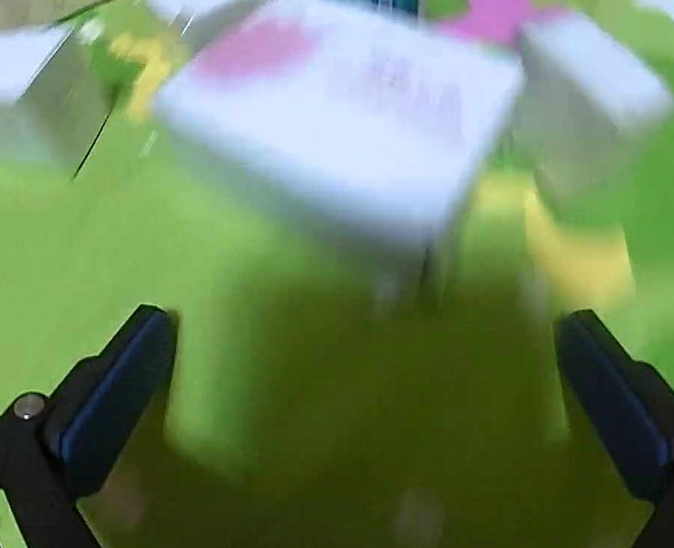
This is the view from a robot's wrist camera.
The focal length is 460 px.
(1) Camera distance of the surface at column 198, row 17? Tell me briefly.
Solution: Looks like 5.1 inches.
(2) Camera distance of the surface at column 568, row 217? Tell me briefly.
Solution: Looks like 5.0 inches.
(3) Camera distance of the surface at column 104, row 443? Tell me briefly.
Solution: Looks like 3.2 inches.
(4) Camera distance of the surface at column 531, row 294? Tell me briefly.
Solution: Looks like 4.7 inches.
